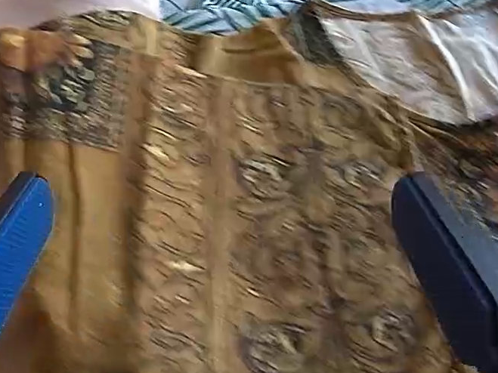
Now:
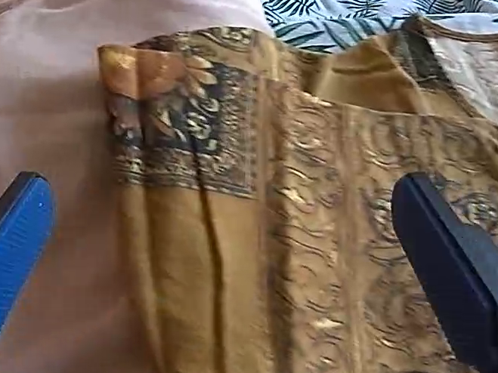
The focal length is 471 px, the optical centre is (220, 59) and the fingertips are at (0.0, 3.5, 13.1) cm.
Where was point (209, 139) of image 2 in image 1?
[80, 102]
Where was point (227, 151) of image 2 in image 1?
[95, 112]
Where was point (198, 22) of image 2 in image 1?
[83, 8]
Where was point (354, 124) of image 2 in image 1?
[229, 93]
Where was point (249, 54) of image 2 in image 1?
[126, 33]
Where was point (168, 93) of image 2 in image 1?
[49, 65]
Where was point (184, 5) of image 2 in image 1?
out of view
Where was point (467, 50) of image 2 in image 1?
[365, 29]
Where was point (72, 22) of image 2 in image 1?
out of view
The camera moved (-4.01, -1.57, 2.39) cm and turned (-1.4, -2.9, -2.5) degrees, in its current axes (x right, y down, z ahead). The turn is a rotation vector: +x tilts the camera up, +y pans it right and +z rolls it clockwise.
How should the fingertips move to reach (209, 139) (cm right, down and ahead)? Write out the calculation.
In image 1: (80, 102)
Lens distortion: small
With the camera's turn undone = (80, 102) rotated by (1.4, 2.9, 2.5) degrees = (104, 84)
Disparity in x = 104 − 209 = -105 px
Pixels from centre = 104 − 220 = -116 px
Depth = (focal length × move right − pixels from centre × move ahead) ÷ disparity = (471 × (-4.01) − (-116) × 2.39) ÷ (-105) = (-1888.71 − (-277.24)) ÷ (-105) = -1611.47 ÷ (-105) = 15.3 cm
Right of the camera = (x − centre x) × depth ÷ focal length = (209 − 220) × 15.3 ÷ 471 = -0.4 cm
Down from the camera = (y − centre y) × depth ÷ focal length = (139 − 59) × 15.3 ÷ 471 = 2.6 cm
Offset = (right, down, depth) − fingertips = (-0.4, 2.6, 15.3) − (0.0, 3.5, 13.1) = (-0.4, -0.9, 2.2) cm
Between the fingers? no
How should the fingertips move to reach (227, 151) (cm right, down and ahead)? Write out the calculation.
In image 1: (95, 112)
Lens distortion: small
With the camera's turn undone = (95, 112) rotated by (1.4, 2.9, 2.5) degrees = (119, 95)
Disparity in x = 119 − 227 = -108 px
Pixels from centre = 119 − 220 = -101 px
Depth = (focal length × move right − pixels from centre × move ahead) ÷ disparity = (471 × (-4.01) − (-101) × 2.39) ÷ (-108) = (-1888.71 − (-241.39)) ÷ (-108) = -1647.32 ÷ (-108) = 15.3 cm
Right of the camera = (x − centre x) × depth ÷ focal length = (227 − 220) × 15.3 ÷ 471 = 0.2 cm
Down from the camera = (y − centre y) × depth ÷ focal length = (151 − 59) × 15.3 ÷ 471 = 3.0 cm
Offset = (right, down, depth) − fingertips = (0.2, 3.0, 15.3) − (0.0, 3.5, 13.1) = (0.2, -0.5, 2.2) cm
Between the fingers? no
